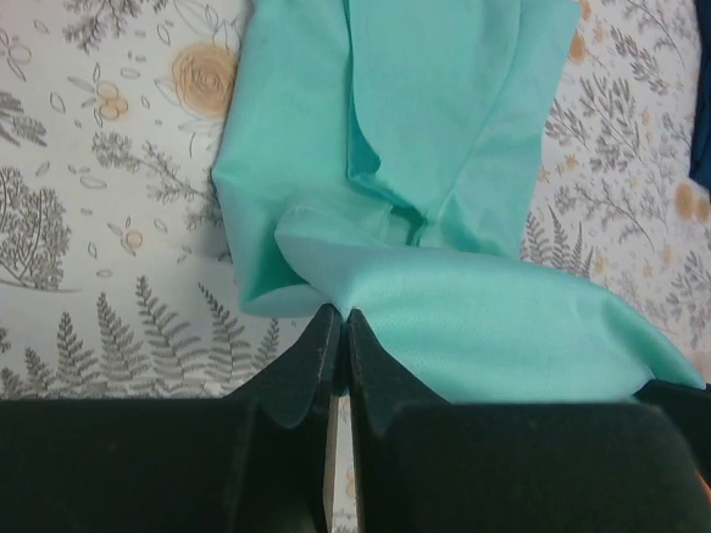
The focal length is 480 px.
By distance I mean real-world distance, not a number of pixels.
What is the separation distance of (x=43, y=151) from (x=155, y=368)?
0.376 feet

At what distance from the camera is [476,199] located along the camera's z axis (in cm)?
32.8

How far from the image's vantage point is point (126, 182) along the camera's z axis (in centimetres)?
23.0

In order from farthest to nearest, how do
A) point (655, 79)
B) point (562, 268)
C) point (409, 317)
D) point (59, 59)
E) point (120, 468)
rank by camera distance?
1. point (655, 79)
2. point (562, 268)
3. point (59, 59)
4. point (409, 317)
5. point (120, 468)

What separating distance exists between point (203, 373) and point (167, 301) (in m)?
0.043

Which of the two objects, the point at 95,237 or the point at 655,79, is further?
the point at 655,79

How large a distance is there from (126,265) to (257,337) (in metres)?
0.079

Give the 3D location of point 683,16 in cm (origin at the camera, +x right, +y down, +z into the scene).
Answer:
(34.6, -26.4, 50.4)

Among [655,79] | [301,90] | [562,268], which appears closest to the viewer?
[301,90]

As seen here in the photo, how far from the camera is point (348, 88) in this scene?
288mm

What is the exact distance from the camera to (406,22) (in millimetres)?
314

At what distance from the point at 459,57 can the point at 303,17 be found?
11.9cm

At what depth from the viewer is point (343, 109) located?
0.288 meters

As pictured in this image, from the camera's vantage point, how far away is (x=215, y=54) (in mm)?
251

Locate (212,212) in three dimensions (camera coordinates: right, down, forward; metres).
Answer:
(-0.076, -0.029, 0.252)

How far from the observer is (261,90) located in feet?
0.860

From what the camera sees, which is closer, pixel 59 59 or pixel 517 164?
pixel 59 59

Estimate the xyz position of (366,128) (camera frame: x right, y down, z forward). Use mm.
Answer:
(7, -82, 286)

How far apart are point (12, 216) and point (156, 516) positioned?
23.0 cm

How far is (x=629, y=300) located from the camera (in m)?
0.455

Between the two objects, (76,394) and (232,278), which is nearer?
(76,394)

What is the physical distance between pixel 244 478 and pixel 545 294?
0.182 meters

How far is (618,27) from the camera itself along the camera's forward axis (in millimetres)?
443
